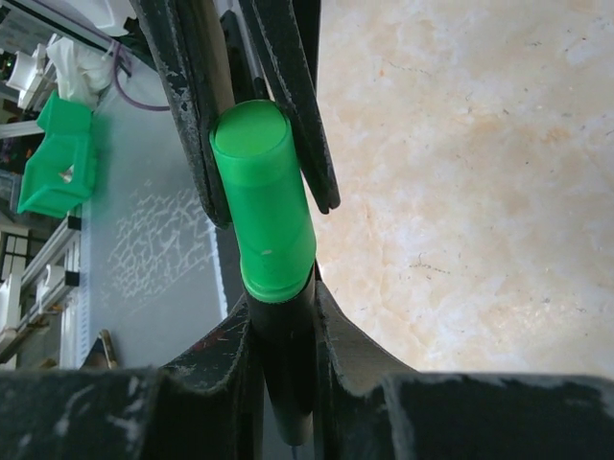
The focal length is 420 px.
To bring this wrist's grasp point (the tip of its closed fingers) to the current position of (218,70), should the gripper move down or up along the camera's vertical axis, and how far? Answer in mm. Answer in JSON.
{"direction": "up", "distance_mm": 51}

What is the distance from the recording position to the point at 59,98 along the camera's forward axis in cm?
84.9

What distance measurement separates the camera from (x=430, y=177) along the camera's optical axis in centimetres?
32.0

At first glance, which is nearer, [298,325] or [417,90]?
[298,325]

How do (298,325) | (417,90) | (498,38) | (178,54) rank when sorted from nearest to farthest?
(178,54) → (298,325) → (498,38) → (417,90)

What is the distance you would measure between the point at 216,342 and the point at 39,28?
1498 mm

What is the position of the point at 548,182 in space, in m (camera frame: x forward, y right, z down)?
(0.262, 0.153, -0.030)

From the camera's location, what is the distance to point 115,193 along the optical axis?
72.2cm

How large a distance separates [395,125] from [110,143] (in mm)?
637

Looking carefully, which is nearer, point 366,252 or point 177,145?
point 366,252

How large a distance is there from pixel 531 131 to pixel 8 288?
1.040 m

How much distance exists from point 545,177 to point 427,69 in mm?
137

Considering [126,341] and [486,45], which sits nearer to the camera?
[486,45]

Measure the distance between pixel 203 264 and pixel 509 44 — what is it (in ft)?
1.222

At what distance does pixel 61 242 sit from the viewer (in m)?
0.822

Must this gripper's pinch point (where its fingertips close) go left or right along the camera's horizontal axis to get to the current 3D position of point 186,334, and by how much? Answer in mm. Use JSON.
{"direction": "left", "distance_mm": 135}

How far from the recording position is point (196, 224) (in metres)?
0.521

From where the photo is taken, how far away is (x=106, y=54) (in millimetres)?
836

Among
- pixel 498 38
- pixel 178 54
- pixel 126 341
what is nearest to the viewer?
pixel 178 54

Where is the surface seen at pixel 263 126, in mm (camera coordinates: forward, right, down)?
(78, -8, -20)

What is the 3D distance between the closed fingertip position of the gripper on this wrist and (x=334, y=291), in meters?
0.215

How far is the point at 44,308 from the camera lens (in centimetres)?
78.2

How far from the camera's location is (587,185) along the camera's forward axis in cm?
24.7

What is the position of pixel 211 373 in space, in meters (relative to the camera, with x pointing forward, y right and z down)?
(0.070, -0.016, 0.024)

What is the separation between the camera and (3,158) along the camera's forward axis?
3115 mm

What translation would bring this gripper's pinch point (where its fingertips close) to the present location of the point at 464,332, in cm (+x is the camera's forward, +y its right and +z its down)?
(12.9, 11.1, 4.7)

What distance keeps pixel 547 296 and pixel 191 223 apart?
0.407 meters
